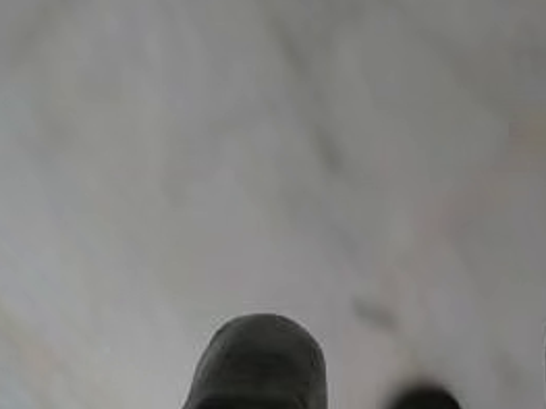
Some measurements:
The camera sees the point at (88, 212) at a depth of 67.7 cm.
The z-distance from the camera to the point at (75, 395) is 65.9 cm.
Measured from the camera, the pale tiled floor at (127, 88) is 68.9 cm away.
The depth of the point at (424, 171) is 65.6 cm.
